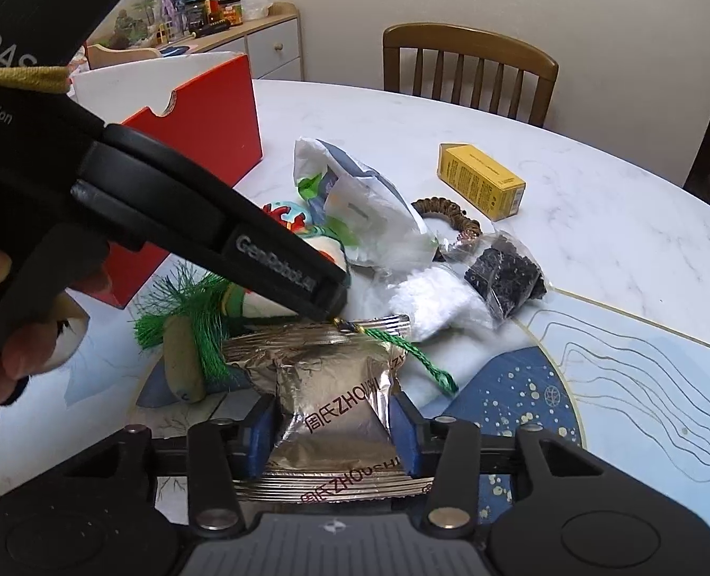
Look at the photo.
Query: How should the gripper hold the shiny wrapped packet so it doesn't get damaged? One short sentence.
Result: Close gently on its sides with light force so the wrapper doesn't burst and the contents don't get crushed.
Query: What's the 3D distance the surface at (600, 338) to the silver foil snack packet at (332, 405)?
Result: I get 7.6 inches.
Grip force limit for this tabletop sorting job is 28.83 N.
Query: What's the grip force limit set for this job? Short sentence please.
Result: The grip force limit is 28.83 N.
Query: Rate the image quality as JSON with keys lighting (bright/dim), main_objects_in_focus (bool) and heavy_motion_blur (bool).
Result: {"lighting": "bright", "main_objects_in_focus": true, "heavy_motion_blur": false}
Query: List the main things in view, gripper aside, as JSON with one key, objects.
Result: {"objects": ["metallic foil packet", "open red box with white inside", "small yellow box", "crumpled white plastic packaging", "clear bag of dark pieces", "white bundle in clear plastic", "brown ridged loop", "green tassel", "green cord", "round table", "wooden chair", "cabinet with drawers"]}
Query: Distance of the silver foil snack packet at (332, 405) from the lens?
Result: 5.2 inches or so.
